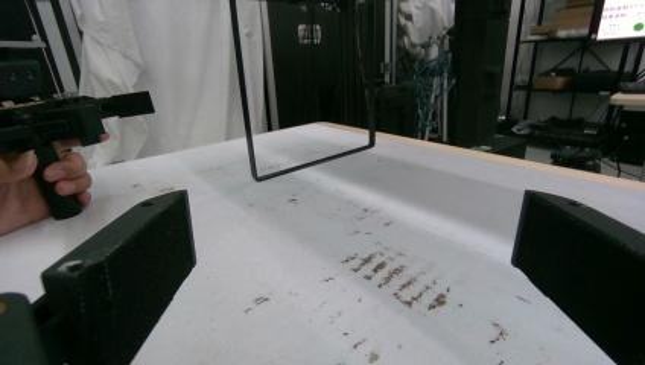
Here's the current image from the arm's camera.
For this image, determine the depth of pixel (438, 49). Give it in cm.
236.5cm

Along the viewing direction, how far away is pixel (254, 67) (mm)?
1819mm

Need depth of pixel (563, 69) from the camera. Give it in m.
2.576m

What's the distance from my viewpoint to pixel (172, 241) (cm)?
8.4cm

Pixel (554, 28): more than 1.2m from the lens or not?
Yep

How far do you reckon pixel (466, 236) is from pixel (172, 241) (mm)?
225mm

